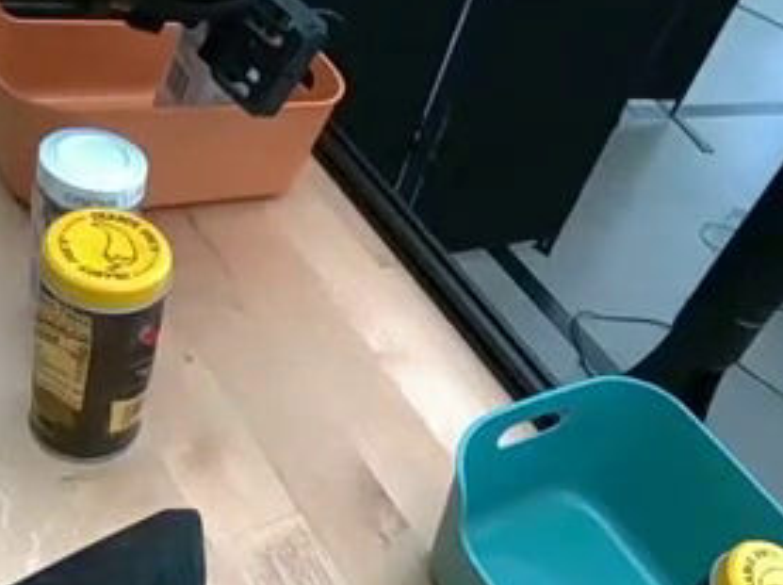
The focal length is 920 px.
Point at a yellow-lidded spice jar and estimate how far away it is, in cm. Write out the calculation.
Pixel: (106, 252)
Edge pixels: (35, 328), (155, 341)
Size in the image = sqrt((155 - 35)**2 + (341 - 328)**2) = 121 px
Actual size ~ 4.8 cm
Distance from the camera = focal length * actual size / size in the image = 920 * 4.8 / 121 = 36.5 cm
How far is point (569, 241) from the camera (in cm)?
232.1
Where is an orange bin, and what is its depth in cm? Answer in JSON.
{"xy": [57, 72], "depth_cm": 56.8}
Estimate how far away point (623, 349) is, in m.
2.09
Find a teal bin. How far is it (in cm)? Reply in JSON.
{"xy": [603, 498], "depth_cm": 48.4}
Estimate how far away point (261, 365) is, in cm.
48.9
